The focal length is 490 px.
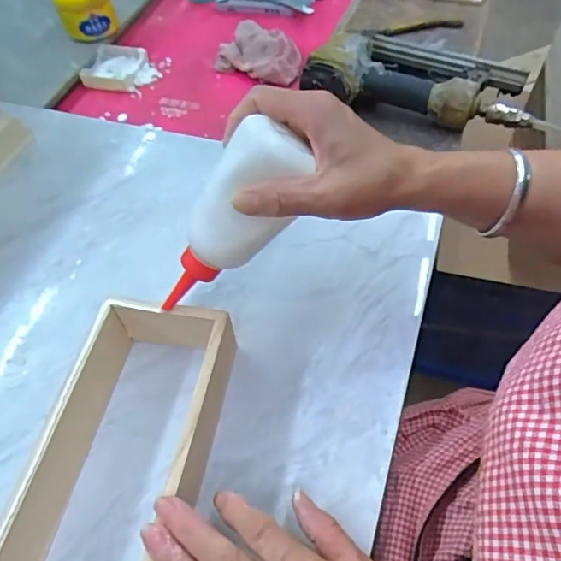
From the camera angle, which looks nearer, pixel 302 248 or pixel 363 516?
pixel 363 516

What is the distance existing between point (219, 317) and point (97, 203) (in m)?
0.247

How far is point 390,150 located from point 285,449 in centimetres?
22.5

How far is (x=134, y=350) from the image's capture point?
42.3 cm

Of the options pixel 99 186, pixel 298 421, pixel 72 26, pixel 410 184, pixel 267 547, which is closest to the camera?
pixel 267 547

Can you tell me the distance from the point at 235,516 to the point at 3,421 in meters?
0.219

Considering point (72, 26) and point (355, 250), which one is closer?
point (355, 250)

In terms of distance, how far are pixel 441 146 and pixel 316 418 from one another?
347 millimetres

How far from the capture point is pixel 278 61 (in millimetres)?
640

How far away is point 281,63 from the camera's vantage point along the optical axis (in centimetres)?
64.3

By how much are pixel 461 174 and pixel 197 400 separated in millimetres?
231

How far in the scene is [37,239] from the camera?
0.500 m

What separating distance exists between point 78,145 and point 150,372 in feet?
1.042

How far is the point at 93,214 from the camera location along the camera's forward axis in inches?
20.45

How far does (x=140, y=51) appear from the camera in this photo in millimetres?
697

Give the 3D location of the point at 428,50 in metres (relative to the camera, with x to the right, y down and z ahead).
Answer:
(0.195, -0.303, 0.649)

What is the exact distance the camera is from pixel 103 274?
18.47 inches

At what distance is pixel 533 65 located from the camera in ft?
4.045

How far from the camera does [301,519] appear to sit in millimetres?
312

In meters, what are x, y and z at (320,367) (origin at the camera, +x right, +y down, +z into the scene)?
(0.033, 0.071, 0.403)

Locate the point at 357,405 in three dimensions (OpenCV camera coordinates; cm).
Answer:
(6.0, 9.8, 38.4)

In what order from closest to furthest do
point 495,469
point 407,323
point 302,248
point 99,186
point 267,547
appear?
point 495,469
point 267,547
point 407,323
point 302,248
point 99,186
